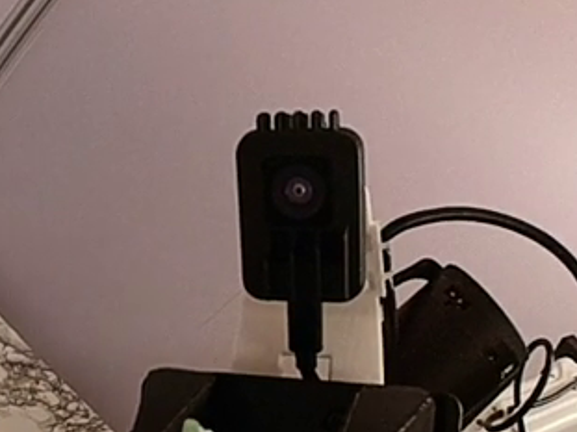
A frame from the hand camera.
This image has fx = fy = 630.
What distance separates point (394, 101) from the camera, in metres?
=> 0.720 metres.
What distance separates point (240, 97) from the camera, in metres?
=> 0.742 metres.
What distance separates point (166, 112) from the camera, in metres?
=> 0.754 metres.
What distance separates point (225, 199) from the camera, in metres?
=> 0.744 metres.
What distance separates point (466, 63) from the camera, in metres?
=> 0.709 metres.
